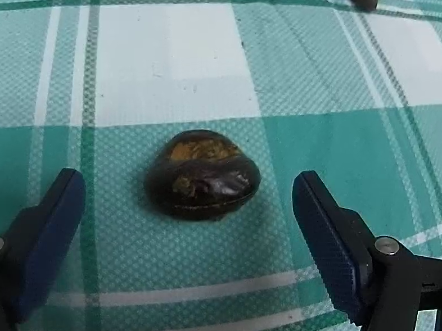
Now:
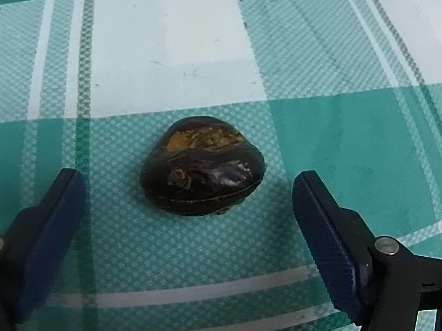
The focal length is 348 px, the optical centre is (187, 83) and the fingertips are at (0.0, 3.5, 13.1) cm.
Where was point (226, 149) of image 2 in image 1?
[227, 161]
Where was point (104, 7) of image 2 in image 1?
[108, 19]
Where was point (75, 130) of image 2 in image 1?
[80, 137]
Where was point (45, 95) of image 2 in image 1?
[51, 102]
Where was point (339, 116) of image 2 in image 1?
[329, 132]
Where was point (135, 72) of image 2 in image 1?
[137, 84]
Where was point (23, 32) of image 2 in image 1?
[30, 39]
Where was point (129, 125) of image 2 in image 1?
[132, 135]
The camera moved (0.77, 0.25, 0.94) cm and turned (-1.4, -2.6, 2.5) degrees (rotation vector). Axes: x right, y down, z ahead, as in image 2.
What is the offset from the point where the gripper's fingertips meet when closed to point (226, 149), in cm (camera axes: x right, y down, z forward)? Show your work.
Match in image 1: (227, 161)
Lens distortion: small
Without the rotation = (227, 161) rotated by (1.4, 2.6, -2.5) degrees = (246, 150)
Parallax in x = 246 − 226 = 20 px
Pixels from centre = 246 − 187 = 59 px
Depth = (focal length × move right − pixels from centre × move ahead) ÷ parallax = (348 × 0.77 − 59 × 0.94) ÷ 20 = (267.96 − 55.46) ÷ 20 = 212.5 ÷ 20 = 10.6 cm
Right of the camera = (x − centre x) × depth ÷ focal length = (226 − 187) × 10.6 ÷ 348 = 1.2 cm
Down from the camera = (y − centre y) × depth ÷ focal length = (149 − 83) × 10.6 ÷ 348 = 2.0 cm
From the fingertips = (right, down, depth) − fingertips = (1.2, 2.0, 10.6) − (0.0, 3.5, 13.1) = (1.2, -1.5, -2.5) cm
Would closing now pinch that exact spot? no
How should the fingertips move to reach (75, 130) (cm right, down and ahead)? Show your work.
Match in image 1: (80, 137)
Lens distortion: small
Without the rotation = (80, 137) rotated by (1.4, 2.6, -2.5) degrees = (100, 132)
Parallax in x = 100 − 75 = 25 px
Pixels from centre = 100 − 187 = -87 px
Depth = (focal length × move right − pixels from centre × move ahead) ÷ parallax = (348 × 0.77 − (-87) × 0.94) ÷ 25 = (267.96 − (-81.78)) ÷ 25 = 349.74 ÷ 25 = 14.0 cm
Right of the camera ≈ -4.7 cm
Down from the camera ≈ 1.9 cm
From the fingertips = (right, down, depth) − fingertips = (-4.7, 1.9, 14.0) − (0.0, 3.5, 13.1) = (-4.7, -1.6, 0.9) cm
Would closing now pinch that exact spot? maybe
